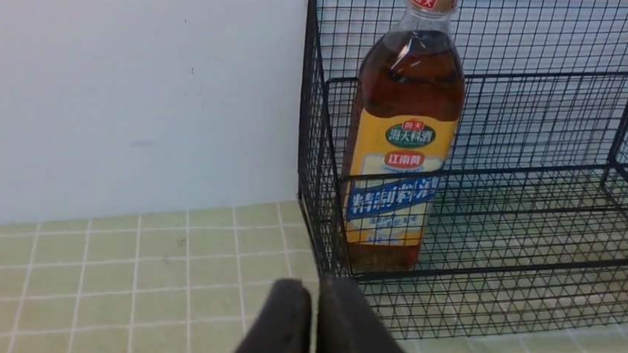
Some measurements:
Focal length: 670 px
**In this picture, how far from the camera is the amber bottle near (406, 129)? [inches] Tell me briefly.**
The range from the camera to the amber bottle near (406, 129) is 19.8 inches.

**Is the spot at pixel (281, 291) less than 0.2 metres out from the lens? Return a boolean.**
true

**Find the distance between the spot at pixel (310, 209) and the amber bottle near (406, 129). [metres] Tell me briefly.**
distance from the spot at pixel (310, 209) to the amber bottle near (406, 129) is roughly 0.192 metres

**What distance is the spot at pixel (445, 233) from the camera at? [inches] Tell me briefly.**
Looking through the camera, the spot at pixel (445, 233) is about 27.2 inches away.

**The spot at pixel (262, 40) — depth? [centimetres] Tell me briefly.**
Along the camera's viewing axis, the spot at pixel (262, 40) is 60.7 centimetres out.

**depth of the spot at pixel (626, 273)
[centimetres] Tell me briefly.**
In camera coordinates, the spot at pixel (626, 273) has a depth of 66.6 centimetres.

